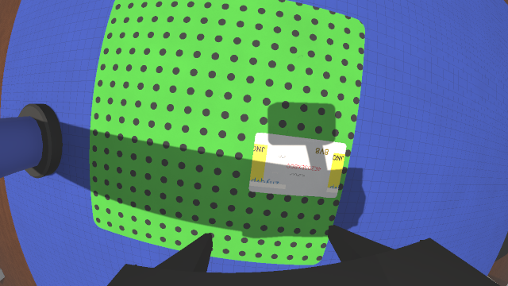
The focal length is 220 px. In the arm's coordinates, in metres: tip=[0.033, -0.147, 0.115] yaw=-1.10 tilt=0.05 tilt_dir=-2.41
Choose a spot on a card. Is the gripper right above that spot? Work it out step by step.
Card: at (296, 166)
Going straight down, the gripper lands at: (263, 197)
Gap right in the image ≈ 0.031 m
Gap up in the image ≈ 0.028 m
Image right, in the arm's axes = (cos(yaw), sin(yaw)) = (cos(-1.10), sin(-1.10)) = (0.454, -0.891)
Image up, in the arm's axes = (-sin(yaw), cos(yaw)) = (0.891, 0.454)
Move = gap right × image right + gap up × image up = 0.031 × (0.454, -0.891) + 0.028 × (0.891, 0.454) = (0.039, -0.015) m
Goal = tip + move = (0.033, -0.147) + (0.039, -0.015) = (0.072, -0.162) m
Distance to move = √(0.039² + (-0.015)²) = 0.042 m
Lined up (within 0.02 m)? 0.042 ≥ 0.02, so no
